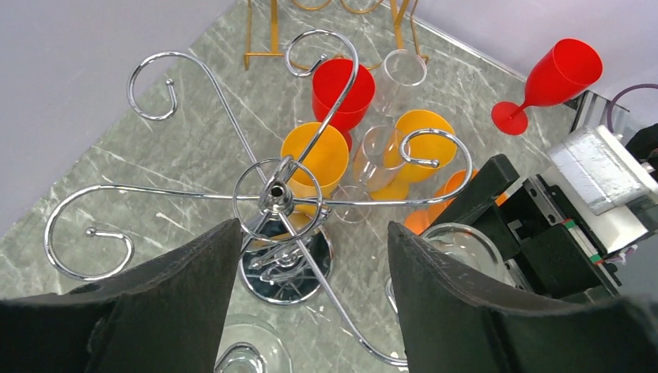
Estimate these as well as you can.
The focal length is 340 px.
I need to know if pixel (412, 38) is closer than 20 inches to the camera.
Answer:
No
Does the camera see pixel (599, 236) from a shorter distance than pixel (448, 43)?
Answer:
Yes
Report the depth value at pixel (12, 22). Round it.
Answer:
Depth: 15 inches.
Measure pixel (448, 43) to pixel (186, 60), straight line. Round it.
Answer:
The distance is about 21 inches.
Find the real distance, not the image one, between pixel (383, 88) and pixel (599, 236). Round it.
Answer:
approx 13 inches
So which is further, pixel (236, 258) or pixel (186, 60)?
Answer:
Pixel (186, 60).
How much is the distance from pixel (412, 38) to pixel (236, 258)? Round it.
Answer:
Approximately 27 inches.
